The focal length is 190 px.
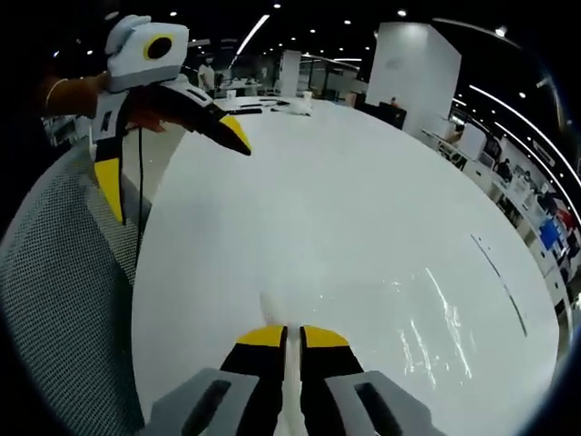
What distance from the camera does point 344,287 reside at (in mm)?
185

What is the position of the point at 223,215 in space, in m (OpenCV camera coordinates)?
(-0.088, -0.020, 0.239)

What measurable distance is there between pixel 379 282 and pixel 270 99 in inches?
51.15

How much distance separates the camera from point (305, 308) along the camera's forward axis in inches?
6.54

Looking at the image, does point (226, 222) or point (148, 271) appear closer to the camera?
point (148, 271)

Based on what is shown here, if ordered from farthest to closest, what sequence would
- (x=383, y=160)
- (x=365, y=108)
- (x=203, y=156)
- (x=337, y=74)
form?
(x=337, y=74)
(x=365, y=108)
(x=383, y=160)
(x=203, y=156)

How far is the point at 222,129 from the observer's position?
0.161 meters

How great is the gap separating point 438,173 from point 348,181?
0.478 m

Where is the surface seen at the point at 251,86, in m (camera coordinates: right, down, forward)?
(-0.998, -3.657, 3.762)

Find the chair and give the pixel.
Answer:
(64,299)

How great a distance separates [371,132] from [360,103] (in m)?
2.339

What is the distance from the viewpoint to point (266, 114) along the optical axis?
2.222ft

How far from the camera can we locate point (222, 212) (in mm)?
242

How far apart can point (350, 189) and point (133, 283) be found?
0.351 metres

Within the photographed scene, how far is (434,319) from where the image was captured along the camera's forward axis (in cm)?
15.9

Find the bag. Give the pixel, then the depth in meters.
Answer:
(275,307), 0.164 meters

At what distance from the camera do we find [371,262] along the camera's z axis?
0.212 metres

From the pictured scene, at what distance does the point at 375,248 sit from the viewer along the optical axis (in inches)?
8.96

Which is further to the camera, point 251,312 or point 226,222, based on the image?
point 226,222
